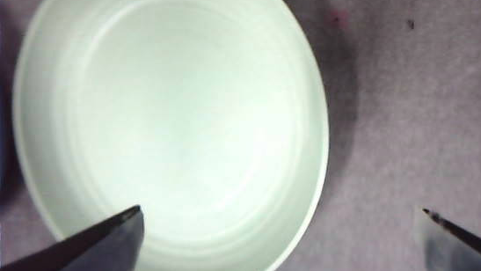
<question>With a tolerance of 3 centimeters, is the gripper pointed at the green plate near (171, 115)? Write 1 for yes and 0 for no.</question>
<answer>0</answer>
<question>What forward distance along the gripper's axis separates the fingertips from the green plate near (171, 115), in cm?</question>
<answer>11.7</answer>
